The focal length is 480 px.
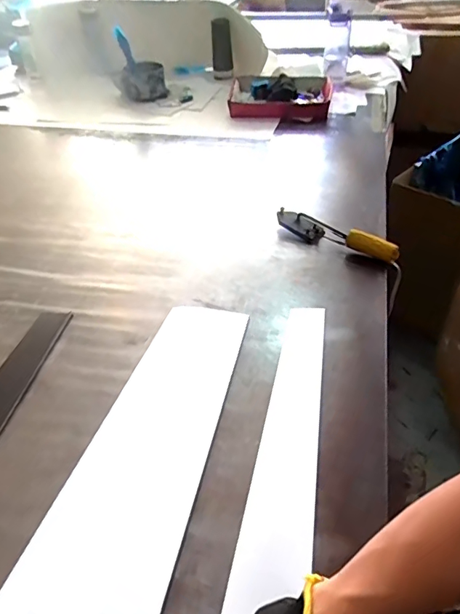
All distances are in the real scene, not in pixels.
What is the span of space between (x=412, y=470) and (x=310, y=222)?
89.2 centimetres

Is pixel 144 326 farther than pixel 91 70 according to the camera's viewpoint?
No

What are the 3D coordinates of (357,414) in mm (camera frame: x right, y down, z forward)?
(185, 157, 687)

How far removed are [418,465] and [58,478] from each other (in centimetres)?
116.5

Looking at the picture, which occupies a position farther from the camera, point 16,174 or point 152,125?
point 152,125

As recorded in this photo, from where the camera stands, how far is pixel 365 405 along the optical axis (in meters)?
0.698

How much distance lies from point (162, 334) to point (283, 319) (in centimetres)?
20.9

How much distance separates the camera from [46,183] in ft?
4.027

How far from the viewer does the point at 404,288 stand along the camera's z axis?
1.662 m

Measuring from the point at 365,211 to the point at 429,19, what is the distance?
6.292ft

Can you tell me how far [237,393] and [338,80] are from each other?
1.373 meters

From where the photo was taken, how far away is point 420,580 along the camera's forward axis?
0.361 m

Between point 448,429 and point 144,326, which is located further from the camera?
point 448,429

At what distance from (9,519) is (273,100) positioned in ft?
4.448

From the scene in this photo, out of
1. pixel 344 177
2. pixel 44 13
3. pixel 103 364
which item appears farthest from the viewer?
pixel 44 13

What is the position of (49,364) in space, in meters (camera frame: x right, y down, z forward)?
(-0.280, 0.091, 0.765)

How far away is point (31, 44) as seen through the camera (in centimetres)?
187.7

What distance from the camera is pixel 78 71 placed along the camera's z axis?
1.941m

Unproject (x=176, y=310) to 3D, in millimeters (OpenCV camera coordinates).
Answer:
(-94, 7, 855)

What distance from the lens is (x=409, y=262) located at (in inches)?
64.06

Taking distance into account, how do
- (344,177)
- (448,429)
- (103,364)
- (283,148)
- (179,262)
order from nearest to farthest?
(103,364) < (179,262) < (344,177) < (283,148) < (448,429)

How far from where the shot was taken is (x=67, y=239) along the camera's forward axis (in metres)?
1.050

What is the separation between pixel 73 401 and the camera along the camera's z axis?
0.723 metres
